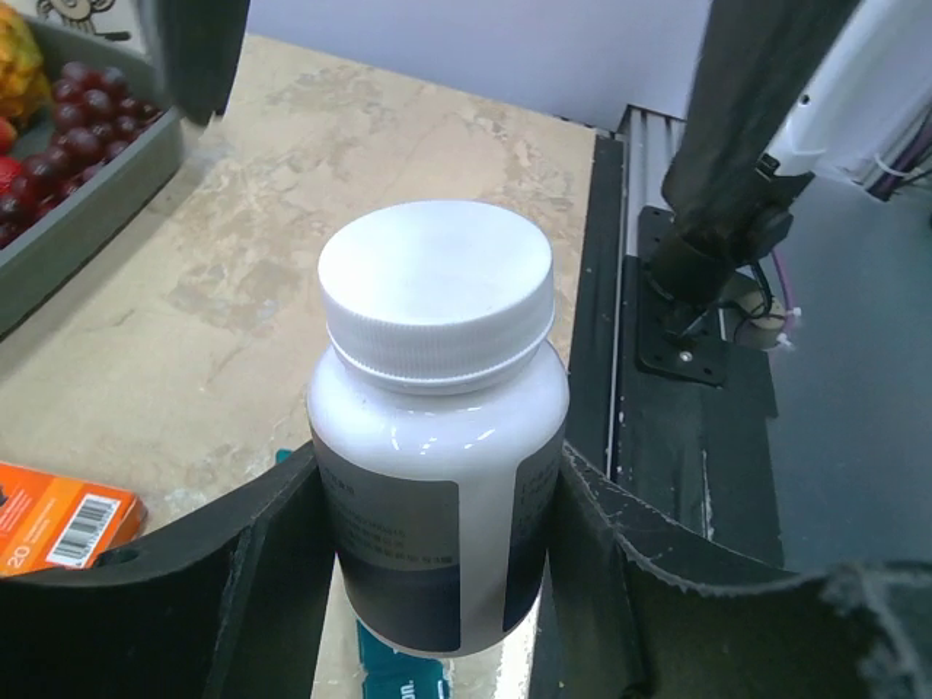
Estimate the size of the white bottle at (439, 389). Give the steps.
Physical span: about 9.5 cm
Edges: (420, 653), (453, 202)
Span in the image = sqrt((453 - 420)^2 + (653 - 202)^2) = 452 px
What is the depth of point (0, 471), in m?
0.291
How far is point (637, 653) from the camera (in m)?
0.064
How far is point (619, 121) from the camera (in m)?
0.695
